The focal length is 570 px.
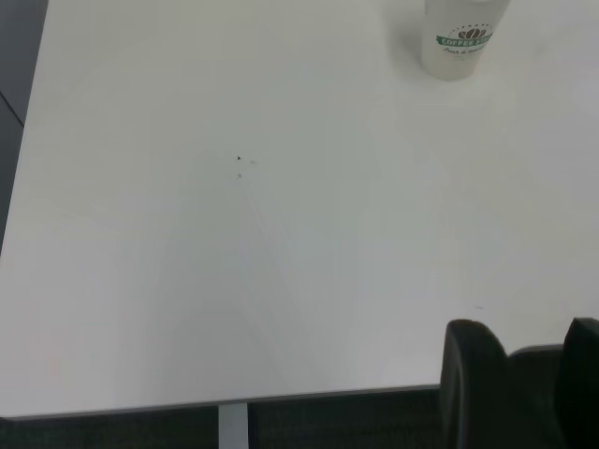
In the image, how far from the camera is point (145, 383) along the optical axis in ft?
1.575

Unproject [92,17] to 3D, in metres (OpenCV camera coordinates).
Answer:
(-0.242, -0.244, 0.657)

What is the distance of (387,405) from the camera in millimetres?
1240

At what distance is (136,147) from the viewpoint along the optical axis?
0.581 meters

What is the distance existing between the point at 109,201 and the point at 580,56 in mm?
517

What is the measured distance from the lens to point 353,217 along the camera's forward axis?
54.5 centimetres

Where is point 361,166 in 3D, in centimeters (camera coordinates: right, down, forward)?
(5.5, -6.4, 56.9)

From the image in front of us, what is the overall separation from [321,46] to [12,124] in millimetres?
436

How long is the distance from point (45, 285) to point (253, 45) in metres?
0.332

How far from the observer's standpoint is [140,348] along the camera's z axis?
19.39 inches

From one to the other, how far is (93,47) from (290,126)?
0.799 ft

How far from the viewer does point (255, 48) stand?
0.636 m

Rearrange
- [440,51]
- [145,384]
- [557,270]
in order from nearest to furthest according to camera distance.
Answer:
[145,384], [557,270], [440,51]

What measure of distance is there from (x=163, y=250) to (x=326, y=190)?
0.164m

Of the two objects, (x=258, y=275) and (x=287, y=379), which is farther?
(x=258, y=275)

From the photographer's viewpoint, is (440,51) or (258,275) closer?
(258,275)

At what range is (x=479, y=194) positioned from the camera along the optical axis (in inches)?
21.82

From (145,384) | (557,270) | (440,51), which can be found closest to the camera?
(145,384)

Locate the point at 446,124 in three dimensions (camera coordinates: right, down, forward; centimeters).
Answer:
(14.4, -10.9, 58.9)

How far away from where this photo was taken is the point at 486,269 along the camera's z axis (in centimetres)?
52.0

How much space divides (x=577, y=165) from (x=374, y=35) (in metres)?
0.256

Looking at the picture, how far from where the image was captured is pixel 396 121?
0.592 meters

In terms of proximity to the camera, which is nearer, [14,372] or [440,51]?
[14,372]
